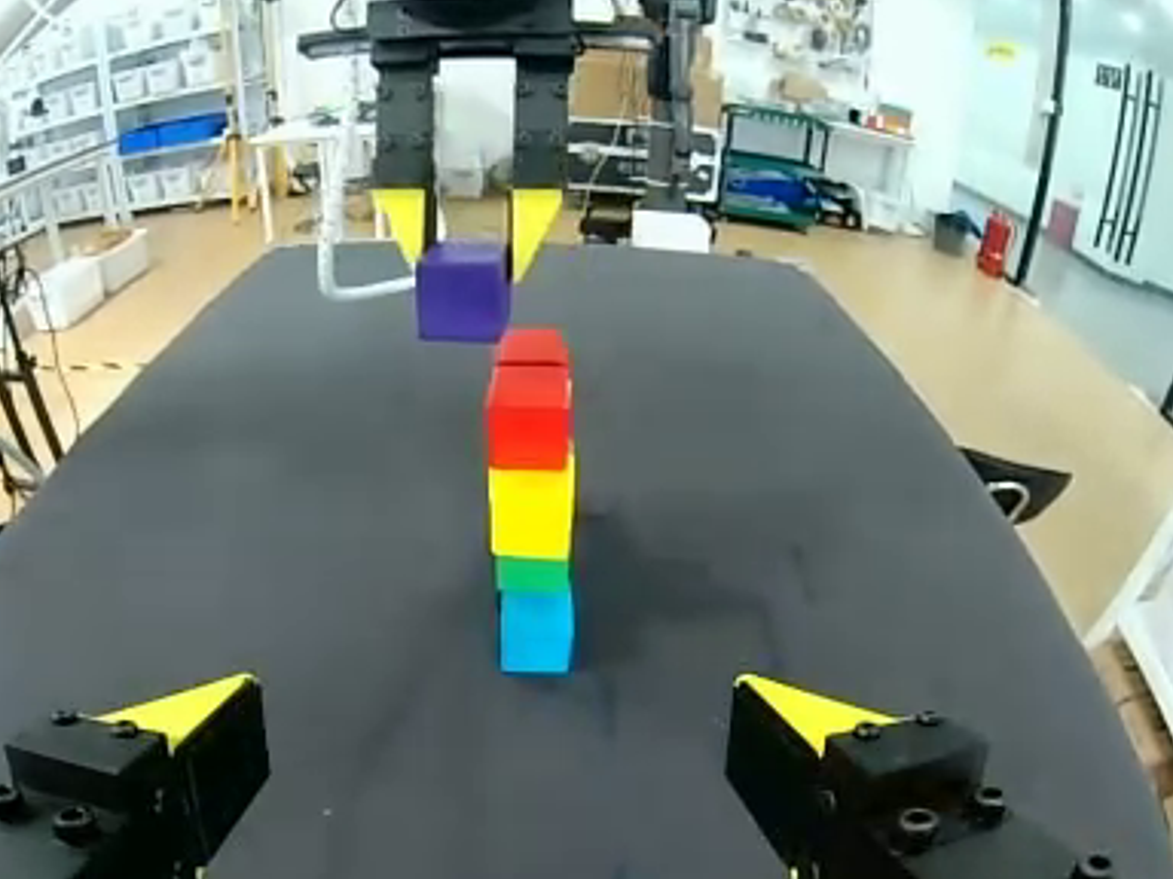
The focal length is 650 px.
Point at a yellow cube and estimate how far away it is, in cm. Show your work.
Position in the image: (533, 505)
Edge pixels: (490, 505), (572, 505)
Size in the image = 572 - 490 = 82 px
Real size: about 3.1 cm
Depth = focal length * real size / size in the image = 650 * 3.1 / 82 = 24.6 cm
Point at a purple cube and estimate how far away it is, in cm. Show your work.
Position in the image: (462, 276)
Edge pixels: (462, 242), (462, 340)
Size in the image = 340 - 242 = 98 px
Real size: about 3.6 cm
Depth = focal length * real size / size in the image = 650 * 3.6 / 98 = 23.9 cm
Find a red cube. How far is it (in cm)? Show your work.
Position in the image: (523, 392)
Edge pixels: (528, 367), (528, 468)
Size in the image = 468 - 367 = 101 px
Real size: about 4.0 cm
Depth = focal length * real size / size in the image = 650 * 4.0 / 101 = 25.7 cm
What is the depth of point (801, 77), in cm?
363.6
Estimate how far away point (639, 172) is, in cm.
349.3
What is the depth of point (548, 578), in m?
0.254
